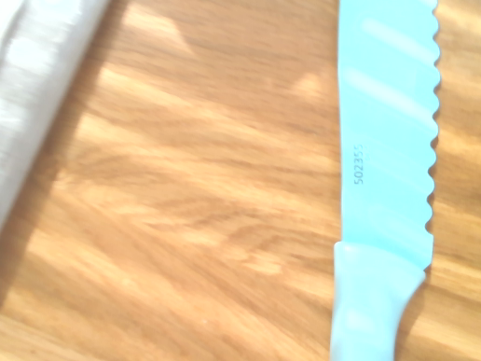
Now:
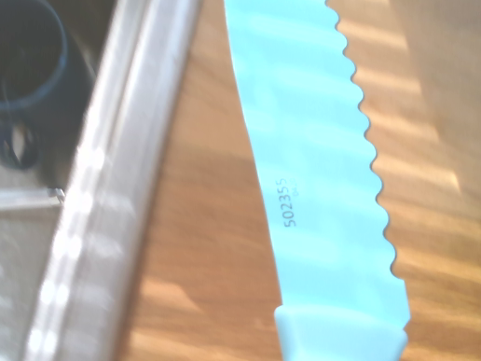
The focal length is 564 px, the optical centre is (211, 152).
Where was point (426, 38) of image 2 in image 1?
out of view
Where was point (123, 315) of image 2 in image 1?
[97, 51]
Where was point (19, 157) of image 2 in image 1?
out of view
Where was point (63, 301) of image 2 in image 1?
[19, 13]
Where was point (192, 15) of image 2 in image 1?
out of view
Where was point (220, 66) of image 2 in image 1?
out of view
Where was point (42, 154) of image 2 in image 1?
out of view
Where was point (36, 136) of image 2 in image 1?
out of view
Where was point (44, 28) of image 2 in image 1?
out of view
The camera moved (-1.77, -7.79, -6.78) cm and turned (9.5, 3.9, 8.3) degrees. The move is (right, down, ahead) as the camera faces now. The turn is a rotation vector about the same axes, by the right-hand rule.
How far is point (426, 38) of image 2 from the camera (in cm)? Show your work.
In image 1: out of view, so can't triangulate
Depth ≈ 32.4 cm
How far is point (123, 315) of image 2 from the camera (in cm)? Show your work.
In image 1: (97, 51)
Lens distortion: small
Corrected for the turn = (97, 51) rotated by (-9.5, -3.9, -8.3) degrees = (52, 165)
Parallax in y = 165 − 315 = -150 px
Pixels from centre = 165 − 152 = 13 px
Depth = (focal length × move down − pixels from centre × move ahead) / parallax = (564 × (-7.79) − 13 × (-6.78)) / (-150) = (-4393.56 − (-88.14)) / (-150) = -4305.42 / (-150) = 28.7 cm
